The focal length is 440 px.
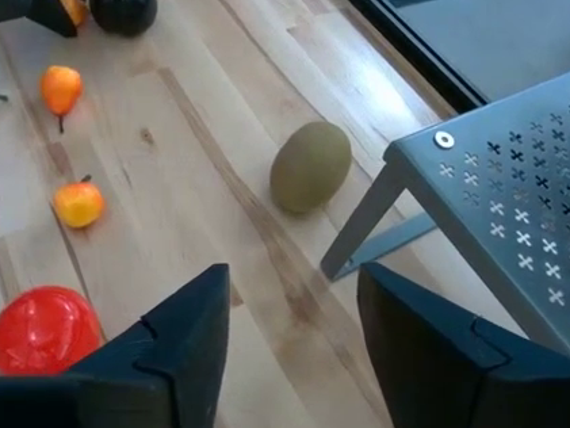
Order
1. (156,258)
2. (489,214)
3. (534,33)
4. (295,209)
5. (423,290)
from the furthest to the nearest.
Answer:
(534,33)
(295,209)
(156,258)
(489,214)
(423,290)

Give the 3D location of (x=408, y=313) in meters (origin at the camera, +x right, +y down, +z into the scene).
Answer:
(0.022, 0.018, 0.081)

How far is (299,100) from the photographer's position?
1.296 feet

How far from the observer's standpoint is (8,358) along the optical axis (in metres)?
0.209

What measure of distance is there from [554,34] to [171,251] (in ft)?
8.162

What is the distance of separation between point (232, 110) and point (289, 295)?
169 millimetres

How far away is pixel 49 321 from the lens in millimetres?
219

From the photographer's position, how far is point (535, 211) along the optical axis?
19.2cm

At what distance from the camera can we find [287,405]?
0.260 m

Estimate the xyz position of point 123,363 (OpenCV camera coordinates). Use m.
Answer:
(-0.022, 0.020, 0.059)

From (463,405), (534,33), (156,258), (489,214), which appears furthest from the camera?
(534,33)

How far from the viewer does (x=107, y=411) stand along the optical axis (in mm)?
39

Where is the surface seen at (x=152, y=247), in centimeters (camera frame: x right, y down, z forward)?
(-9.0, 2.2, 29.5)

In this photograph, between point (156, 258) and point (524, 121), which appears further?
point (156, 258)

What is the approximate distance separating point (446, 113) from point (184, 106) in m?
0.242

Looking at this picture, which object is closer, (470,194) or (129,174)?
(470,194)

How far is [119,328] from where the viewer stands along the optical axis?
10.37 inches

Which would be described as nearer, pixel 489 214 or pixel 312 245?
pixel 489 214

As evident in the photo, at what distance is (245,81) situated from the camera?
0.394 metres

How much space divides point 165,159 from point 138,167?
0.021 meters

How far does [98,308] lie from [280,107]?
22.2 centimetres

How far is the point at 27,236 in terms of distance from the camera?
0.281 metres

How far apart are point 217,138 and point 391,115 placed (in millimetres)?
163
